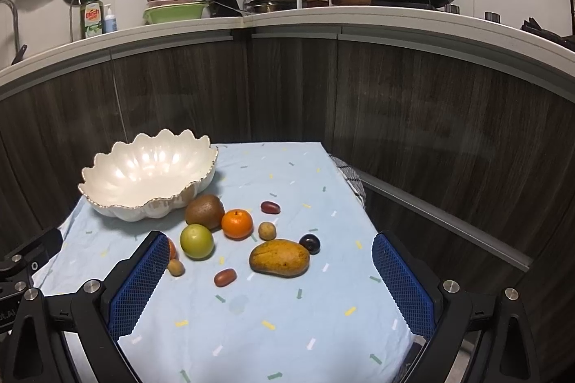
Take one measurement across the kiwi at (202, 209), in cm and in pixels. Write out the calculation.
Physical span ~ 5.7 cm
Opposite edges: (187, 206), (223, 215)
Span in pixels = sqrt((223 - 187)**2 + (215 - 206)**2) = 37 px
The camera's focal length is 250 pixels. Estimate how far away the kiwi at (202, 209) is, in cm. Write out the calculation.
Depth = focal length * physical span / span in pixels = 250 * 5.7 / 37 = 38.5 cm
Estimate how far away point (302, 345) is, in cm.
20.9
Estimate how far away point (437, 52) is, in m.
0.354
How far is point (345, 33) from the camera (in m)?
0.502
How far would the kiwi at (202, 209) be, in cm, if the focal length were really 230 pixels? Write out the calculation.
Depth = focal length * physical span / span in pixels = 230 * 5.7 / 37 = 35.4 cm
